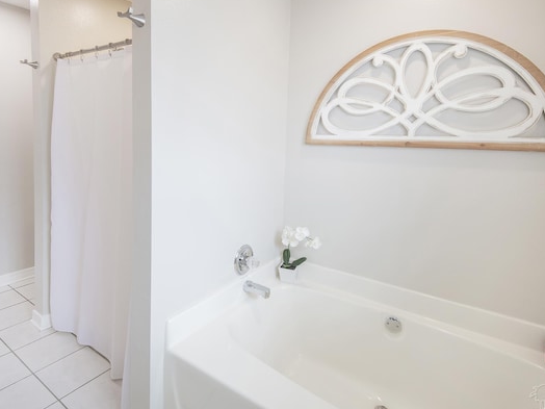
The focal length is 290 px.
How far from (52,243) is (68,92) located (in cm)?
102

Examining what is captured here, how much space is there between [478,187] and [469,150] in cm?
18

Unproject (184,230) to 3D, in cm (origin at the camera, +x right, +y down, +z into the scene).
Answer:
(-37, 11, 123)

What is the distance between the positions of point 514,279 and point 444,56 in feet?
3.49

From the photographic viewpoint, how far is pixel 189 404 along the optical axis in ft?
3.80

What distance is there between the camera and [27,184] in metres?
2.73

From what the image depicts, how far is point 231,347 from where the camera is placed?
4.11ft

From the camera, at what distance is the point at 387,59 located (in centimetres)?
152

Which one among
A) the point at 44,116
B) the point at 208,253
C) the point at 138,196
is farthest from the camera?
the point at 44,116

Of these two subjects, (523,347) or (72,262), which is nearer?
(523,347)

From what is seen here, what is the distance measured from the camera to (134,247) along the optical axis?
1153 mm

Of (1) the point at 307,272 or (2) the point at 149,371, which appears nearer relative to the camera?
(2) the point at 149,371

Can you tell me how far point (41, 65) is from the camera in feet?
6.00

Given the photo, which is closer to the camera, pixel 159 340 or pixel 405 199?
pixel 159 340

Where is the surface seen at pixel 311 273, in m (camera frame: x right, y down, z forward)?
(0.24, 0.44, 1.90)

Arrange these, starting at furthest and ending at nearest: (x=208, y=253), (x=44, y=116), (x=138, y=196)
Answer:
(x=44, y=116)
(x=208, y=253)
(x=138, y=196)

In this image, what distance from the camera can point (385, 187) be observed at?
1.63m

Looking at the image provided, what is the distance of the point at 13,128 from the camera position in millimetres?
2558

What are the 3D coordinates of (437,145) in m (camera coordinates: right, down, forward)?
(0.79, -0.29, 1.45)

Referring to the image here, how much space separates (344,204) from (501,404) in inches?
43.3

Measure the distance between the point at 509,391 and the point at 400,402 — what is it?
0.47 meters

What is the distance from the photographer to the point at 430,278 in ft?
5.15

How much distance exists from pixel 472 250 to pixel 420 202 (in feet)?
1.03
